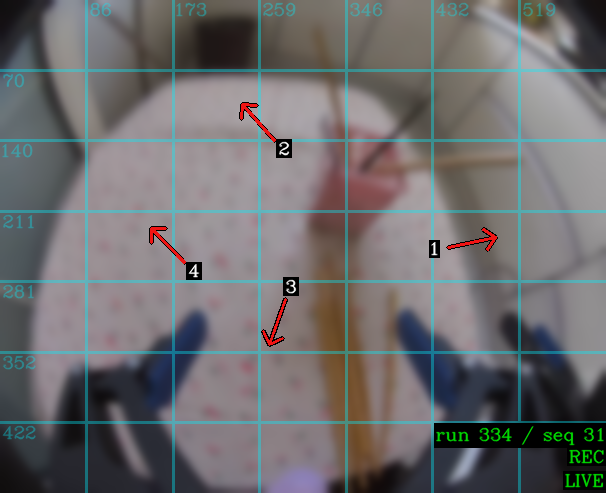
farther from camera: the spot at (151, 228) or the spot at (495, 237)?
The spot at (495, 237)
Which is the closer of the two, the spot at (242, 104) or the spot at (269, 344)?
The spot at (269, 344)
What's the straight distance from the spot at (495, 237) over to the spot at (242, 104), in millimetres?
846 mm
